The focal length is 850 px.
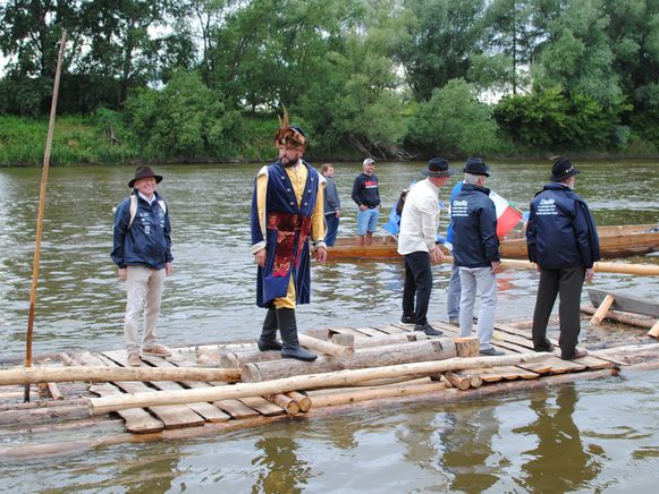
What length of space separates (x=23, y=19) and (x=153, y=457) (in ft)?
205

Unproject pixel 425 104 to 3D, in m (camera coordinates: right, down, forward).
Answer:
(7.00, -10.34, 61.52)

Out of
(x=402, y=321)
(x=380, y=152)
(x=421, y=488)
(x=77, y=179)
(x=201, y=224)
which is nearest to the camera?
(x=421, y=488)

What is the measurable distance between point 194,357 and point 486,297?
116 inches

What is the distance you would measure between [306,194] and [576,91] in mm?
57252

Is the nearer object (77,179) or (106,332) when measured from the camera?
(106,332)

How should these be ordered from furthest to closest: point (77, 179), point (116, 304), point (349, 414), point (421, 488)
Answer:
point (77, 179) > point (116, 304) > point (349, 414) > point (421, 488)

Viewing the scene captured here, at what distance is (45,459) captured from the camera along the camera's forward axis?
5856mm

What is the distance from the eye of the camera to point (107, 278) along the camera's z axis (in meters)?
14.8

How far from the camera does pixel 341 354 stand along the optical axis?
738 centimetres

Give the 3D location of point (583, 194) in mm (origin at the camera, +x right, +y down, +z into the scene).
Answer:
(9753, -2025, 32512)

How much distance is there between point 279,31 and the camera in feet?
217

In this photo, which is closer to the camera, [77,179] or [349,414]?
[349,414]

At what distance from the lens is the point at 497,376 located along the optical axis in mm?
7763

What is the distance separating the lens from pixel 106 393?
702 centimetres

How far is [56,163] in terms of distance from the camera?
169ft

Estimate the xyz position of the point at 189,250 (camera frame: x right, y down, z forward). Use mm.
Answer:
(-3056, 87, 18569)

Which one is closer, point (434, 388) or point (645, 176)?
point (434, 388)

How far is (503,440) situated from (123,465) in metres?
2.89

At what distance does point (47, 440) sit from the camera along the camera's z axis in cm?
605

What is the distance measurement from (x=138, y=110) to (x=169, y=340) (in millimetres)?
49426

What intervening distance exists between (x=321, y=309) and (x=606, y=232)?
30.7 ft

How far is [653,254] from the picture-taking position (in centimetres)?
1794
